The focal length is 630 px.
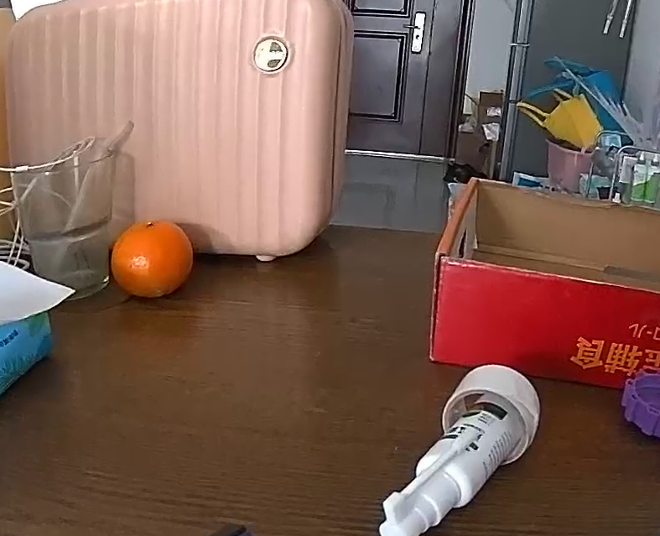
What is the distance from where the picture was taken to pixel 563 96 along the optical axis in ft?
8.523

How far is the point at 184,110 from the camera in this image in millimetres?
496

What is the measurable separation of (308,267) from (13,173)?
0.859 feet

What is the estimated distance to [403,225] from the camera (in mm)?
3280

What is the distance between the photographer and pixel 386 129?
15.865ft

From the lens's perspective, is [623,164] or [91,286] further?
[623,164]

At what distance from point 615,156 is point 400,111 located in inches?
114.67

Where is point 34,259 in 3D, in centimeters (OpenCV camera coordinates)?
(-24.3, -1.6, 47.5)

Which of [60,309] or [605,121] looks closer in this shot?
[60,309]

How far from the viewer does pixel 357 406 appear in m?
0.345

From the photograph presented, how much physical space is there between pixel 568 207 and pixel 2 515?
0.509 m

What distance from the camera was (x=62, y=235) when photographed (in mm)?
474

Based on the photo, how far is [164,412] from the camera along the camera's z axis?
1.115ft

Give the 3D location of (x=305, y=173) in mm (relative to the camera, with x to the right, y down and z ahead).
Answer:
(-21, -77, 507)

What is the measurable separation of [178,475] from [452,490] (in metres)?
0.135

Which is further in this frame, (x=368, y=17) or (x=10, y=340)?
(x=368, y=17)

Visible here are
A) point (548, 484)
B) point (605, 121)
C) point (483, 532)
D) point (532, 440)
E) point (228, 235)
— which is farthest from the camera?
point (605, 121)

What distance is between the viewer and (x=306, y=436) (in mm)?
320

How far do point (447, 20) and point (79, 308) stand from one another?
4545mm

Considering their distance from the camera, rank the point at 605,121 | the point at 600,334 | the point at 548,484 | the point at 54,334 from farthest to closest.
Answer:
1. the point at 605,121
2. the point at 54,334
3. the point at 600,334
4. the point at 548,484

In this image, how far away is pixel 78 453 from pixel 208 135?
0.928 ft

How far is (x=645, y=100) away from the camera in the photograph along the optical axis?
243.7cm

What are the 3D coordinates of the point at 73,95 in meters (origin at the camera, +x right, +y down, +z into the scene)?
(-0.226, -0.155, 0.501)
